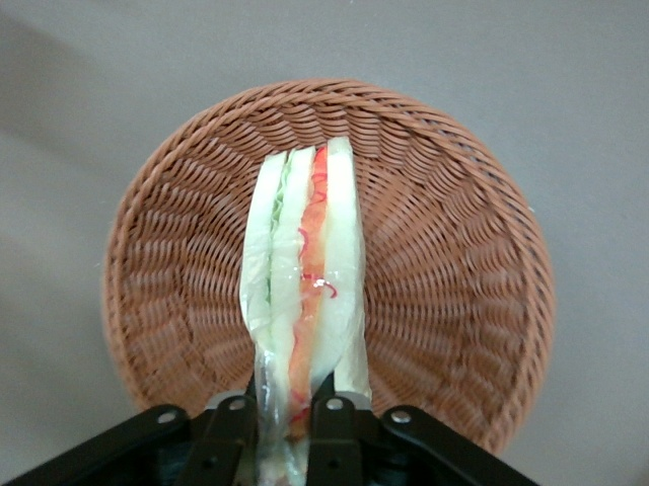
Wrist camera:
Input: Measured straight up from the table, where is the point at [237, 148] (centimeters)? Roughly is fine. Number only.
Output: 3
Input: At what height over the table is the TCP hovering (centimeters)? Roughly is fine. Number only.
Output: 14
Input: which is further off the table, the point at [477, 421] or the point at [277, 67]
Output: point at [477, 421]
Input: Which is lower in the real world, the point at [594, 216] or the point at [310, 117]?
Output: point at [594, 216]
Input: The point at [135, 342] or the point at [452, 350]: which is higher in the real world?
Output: point at [135, 342]
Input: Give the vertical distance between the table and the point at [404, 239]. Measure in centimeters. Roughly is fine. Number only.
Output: 2
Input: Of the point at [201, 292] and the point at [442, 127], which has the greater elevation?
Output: point at [442, 127]
